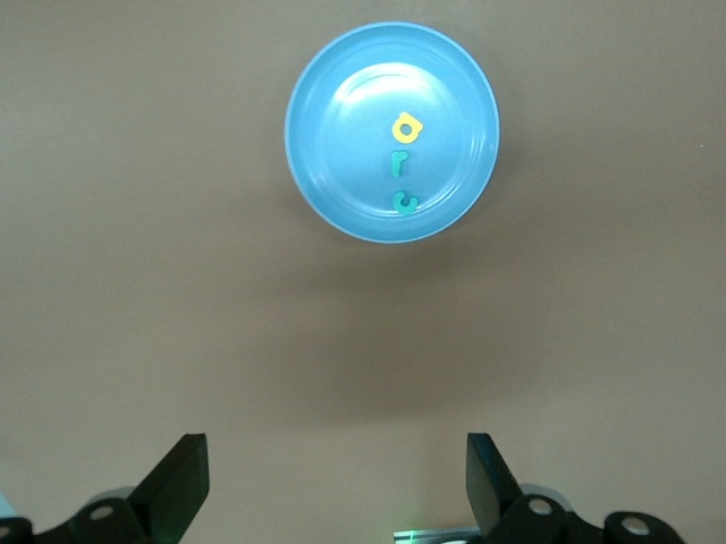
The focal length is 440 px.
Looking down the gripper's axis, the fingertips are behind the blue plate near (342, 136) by 28 cm.
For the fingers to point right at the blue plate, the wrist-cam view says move up.
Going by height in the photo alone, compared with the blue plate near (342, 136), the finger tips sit lower.
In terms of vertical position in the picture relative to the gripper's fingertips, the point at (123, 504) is further down.
